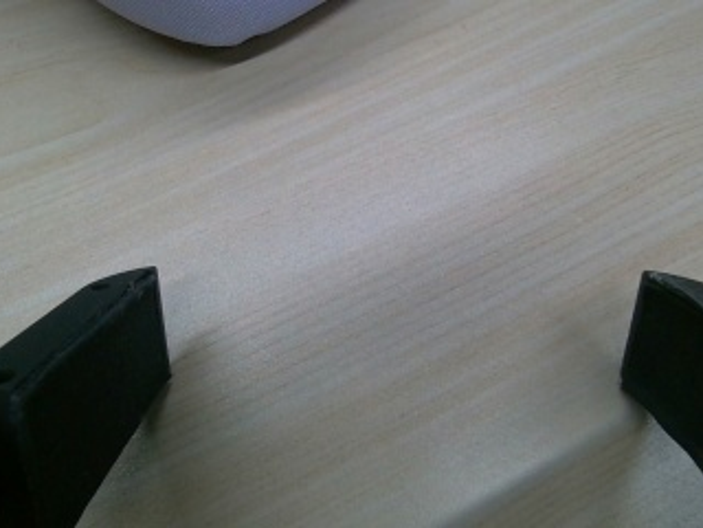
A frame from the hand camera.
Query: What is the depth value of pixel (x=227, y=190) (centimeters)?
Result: About 12.2 cm from the camera.
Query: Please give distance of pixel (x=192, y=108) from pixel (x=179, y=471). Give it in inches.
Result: Best guess: 3.7 in.
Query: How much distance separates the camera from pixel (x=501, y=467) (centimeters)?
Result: The camera is 9.5 cm from pixel (x=501, y=467).
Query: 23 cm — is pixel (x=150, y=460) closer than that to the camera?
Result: yes
